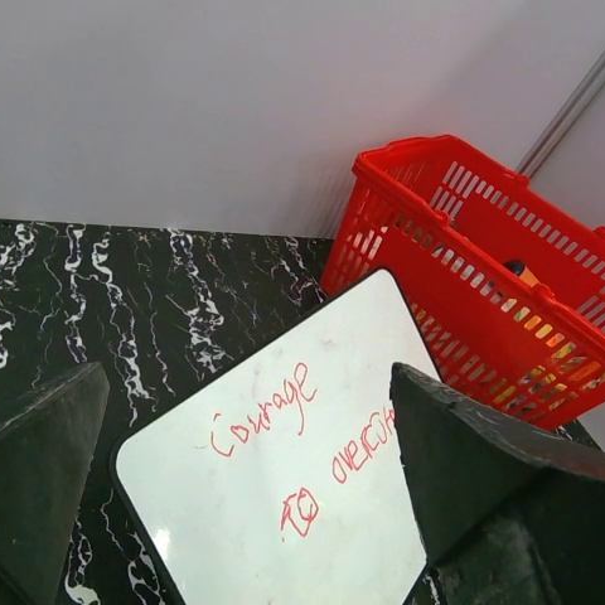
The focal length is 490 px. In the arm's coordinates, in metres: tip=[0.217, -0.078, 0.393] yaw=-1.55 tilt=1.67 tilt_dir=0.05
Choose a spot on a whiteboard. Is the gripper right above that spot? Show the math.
Whiteboard: at (264, 488)
Going straight down, the gripper lands: below the image
Gap right in the image ≈ 0.093 m
Gap up in the image ≈ 0.095 m
Image right, in the arm's axes = (cos(yaw), sin(yaw)) = (cos(-1.55), sin(-1.55)) = (0.021, -1.000)
Image up, in the arm's axes = (-sin(yaw), cos(yaw)) = (1.000, 0.021)
Move = gap right × image right + gap up × image up = 0.093 × (0.021, -1.000) + 0.095 × (1.000, 0.021) = (0.097, -0.091) m
New position = tip + move = (0.217, -0.078) + (0.097, -0.091) = (0.314, -0.169) m
Distance to move = √(0.097² + (-0.091)²) = 0.133 m
Lined up (within 0.02 m)? 0.133 ≥ 0.02, so no
